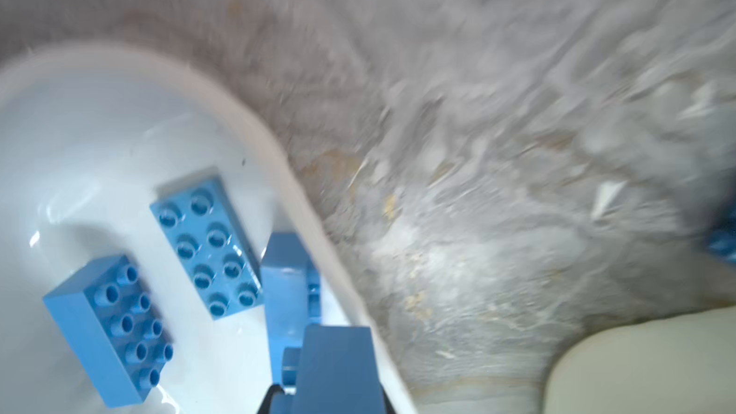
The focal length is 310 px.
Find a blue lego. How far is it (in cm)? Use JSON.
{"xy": [101, 305], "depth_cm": 13.9}
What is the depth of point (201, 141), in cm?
14.0
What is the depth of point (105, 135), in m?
0.134
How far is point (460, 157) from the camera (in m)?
0.145
